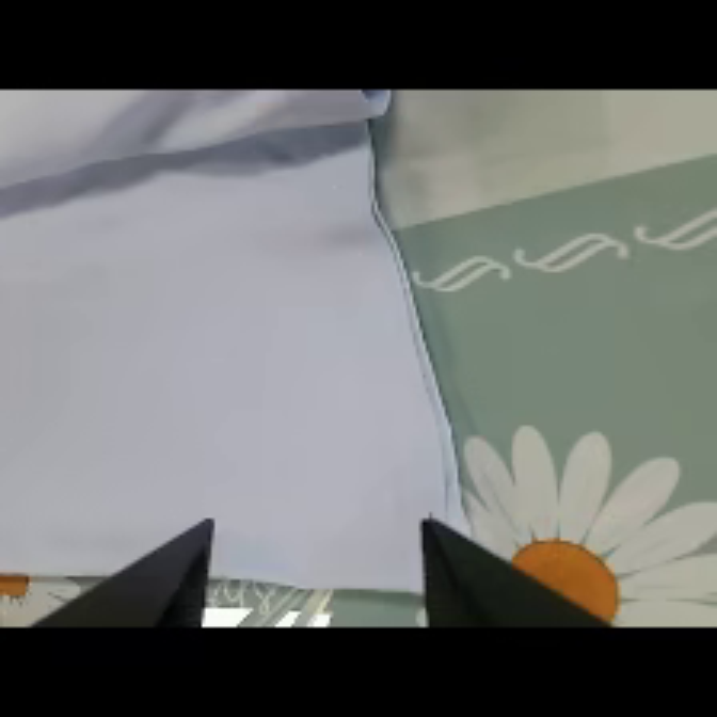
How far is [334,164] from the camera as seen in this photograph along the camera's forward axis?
244 millimetres

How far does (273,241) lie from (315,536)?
0.119 meters

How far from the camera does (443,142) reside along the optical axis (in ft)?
0.739

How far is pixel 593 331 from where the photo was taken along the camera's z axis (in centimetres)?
22.2

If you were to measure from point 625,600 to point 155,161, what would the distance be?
229mm

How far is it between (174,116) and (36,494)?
0.210 m

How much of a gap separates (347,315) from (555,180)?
0.082 meters

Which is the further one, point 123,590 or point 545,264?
point 545,264

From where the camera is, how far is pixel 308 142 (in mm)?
246

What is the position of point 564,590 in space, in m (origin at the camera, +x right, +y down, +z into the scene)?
(0.087, 0.066, 0.253)

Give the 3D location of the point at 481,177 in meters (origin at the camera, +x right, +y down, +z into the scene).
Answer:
(0.052, -0.067, 0.223)

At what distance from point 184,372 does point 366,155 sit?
0.119 m

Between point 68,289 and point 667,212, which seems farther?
point 68,289

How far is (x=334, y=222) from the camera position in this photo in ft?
0.823

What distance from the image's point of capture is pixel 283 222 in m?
0.260

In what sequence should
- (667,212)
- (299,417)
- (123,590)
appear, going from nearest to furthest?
1. (123,590)
2. (667,212)
3. (299,417)

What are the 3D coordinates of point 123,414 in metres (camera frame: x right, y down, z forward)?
(-0.084, 0.007, 0.330)

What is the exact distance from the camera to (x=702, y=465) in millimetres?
220

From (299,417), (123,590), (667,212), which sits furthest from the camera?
(299,417)

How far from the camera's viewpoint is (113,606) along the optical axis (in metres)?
0.138

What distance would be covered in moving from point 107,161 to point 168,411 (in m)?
0.104

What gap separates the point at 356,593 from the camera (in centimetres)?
30.0

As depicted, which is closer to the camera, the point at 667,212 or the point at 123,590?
the point at 123,590
